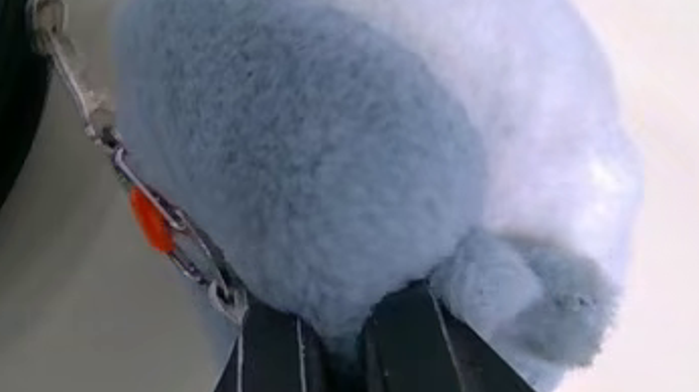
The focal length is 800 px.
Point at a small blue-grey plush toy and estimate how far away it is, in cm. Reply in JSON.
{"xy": [370, 98], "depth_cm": 8.3}
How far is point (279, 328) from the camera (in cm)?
7.9
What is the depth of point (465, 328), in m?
0.078
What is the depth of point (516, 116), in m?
0.092
